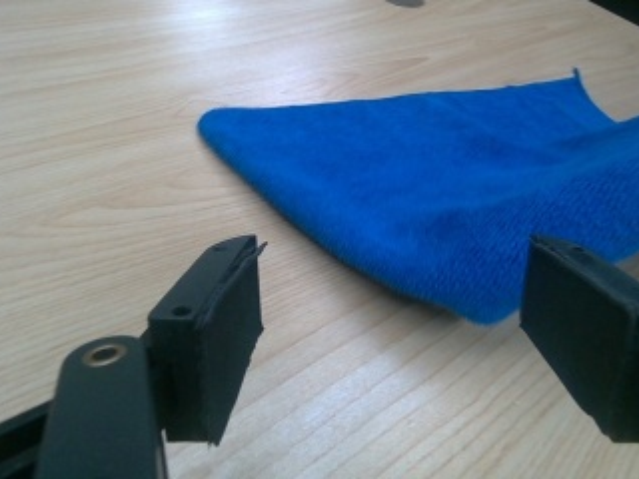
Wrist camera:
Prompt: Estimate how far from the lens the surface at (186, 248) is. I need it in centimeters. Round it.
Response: It's about 19 centimeters away.

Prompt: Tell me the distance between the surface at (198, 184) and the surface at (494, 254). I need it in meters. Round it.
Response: 0.14 meters

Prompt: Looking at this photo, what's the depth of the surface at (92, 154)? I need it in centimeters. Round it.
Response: Roughly 22 centimeters from the viewpoint.

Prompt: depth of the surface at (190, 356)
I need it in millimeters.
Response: 65 millimeters, roughly.

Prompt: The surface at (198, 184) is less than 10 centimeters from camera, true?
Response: No

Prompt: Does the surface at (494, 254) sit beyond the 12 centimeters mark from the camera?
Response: Yes

